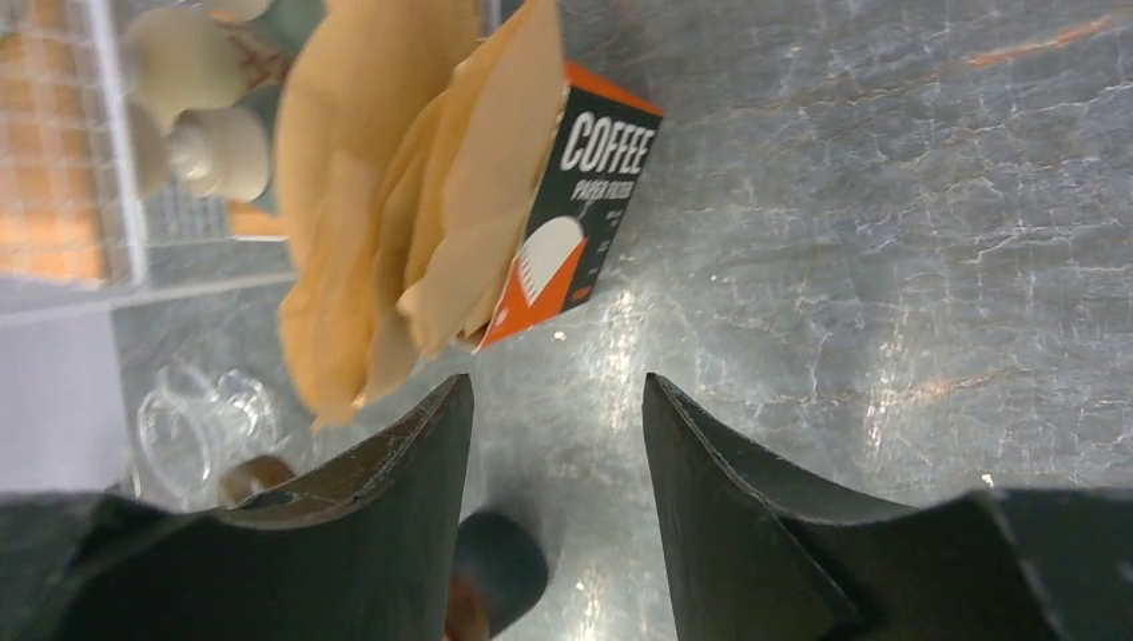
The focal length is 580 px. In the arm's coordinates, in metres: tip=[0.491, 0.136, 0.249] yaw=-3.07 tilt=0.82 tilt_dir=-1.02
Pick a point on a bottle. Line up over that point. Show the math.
Bottle: at (222, 139)
Where the gripper would land: (727, 288)
Offset right in the picture: about -0.209 m
Offset up in the picture: about 0.082 m
Picture right, in the arm's axes = (cos(yaw), sin(yaw)) = (cos(-3.07), sin(-3.07)) = (-0.997, -0.072)
Picture up, in the arm's axes = (-sin(yaw), cos(yaw)) = (0.072, -0.997)
Move = offset right * picture right + offset up * picture up = -0.209 * (-0.997, -0.072) + 0.082 * (0.072, -0.997) = (0.214, -0.067) m
Target = tip + move = (0.491, 0.136) + (0.214, -0.067) = (0.705, 0.069) m
Length of the move = sqrt(0.214^2 + (-0.067)^2) = 0.224 m
Lined up before the move (within 0.02 m)? 0.224 >= 0.02, so no
